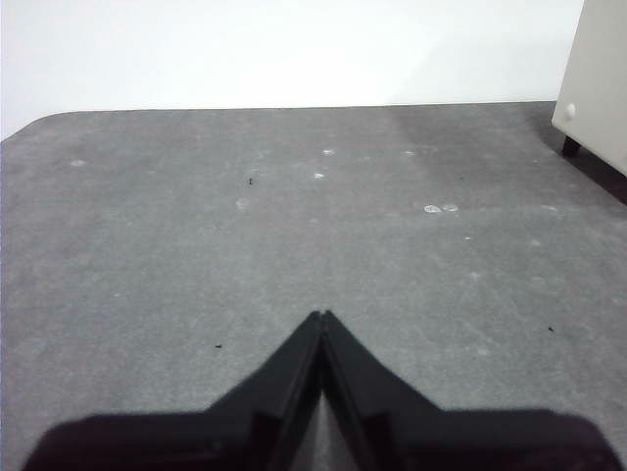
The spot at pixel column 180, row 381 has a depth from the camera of 26.6 cm.
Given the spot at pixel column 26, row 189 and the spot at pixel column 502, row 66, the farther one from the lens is the spot at pixel column 502, row 66.
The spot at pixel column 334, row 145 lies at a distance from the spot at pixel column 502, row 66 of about 32.8 cm.
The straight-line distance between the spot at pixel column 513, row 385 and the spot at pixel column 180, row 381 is 19.6 cm.
